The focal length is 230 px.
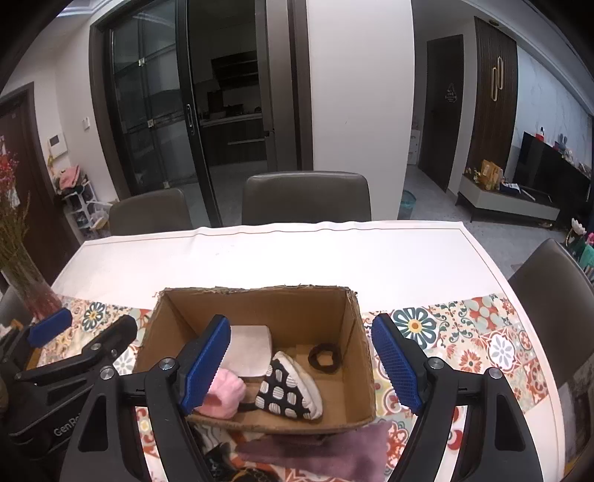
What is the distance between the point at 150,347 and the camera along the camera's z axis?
20.5 centimetres

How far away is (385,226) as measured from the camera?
603 millimetres

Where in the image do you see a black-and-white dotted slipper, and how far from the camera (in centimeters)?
(290, 389), 24.8 centimeters

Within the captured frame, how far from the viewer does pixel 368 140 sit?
1.189 metres

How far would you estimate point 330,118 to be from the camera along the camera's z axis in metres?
1.114

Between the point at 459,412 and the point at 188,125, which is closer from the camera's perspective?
the point at 459,412

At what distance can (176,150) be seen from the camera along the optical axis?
4.390 feet

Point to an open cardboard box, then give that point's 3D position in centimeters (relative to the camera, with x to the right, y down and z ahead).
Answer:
(260, 291), at (-4.5, 4.1, 25.1)

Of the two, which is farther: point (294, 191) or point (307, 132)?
point (307, 132)

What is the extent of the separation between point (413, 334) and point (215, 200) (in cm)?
160.2

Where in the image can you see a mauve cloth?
(323, 452)

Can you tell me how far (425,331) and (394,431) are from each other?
0.190 meters

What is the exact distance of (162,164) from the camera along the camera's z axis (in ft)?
4.573

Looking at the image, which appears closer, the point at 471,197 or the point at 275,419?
the point at 275,419

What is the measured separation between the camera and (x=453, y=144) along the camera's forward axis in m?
2.087

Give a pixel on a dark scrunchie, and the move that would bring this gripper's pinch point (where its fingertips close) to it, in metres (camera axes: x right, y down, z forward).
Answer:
(325, 356), offset (0.037, 0.119, 0.199)

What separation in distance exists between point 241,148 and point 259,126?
445mm

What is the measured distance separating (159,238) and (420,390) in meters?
0.745

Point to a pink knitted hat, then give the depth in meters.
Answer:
(227, 393), 0.233 meters

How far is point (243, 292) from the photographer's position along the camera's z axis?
0.251 meters

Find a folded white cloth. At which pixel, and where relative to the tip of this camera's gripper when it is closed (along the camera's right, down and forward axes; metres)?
(249, 349), offset (-0.073, 0.095, 0.168)

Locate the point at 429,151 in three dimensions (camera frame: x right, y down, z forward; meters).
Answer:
(1.886, -1.531, 2.720)

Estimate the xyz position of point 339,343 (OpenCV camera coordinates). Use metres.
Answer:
(0.058, 0.131, 0.319)
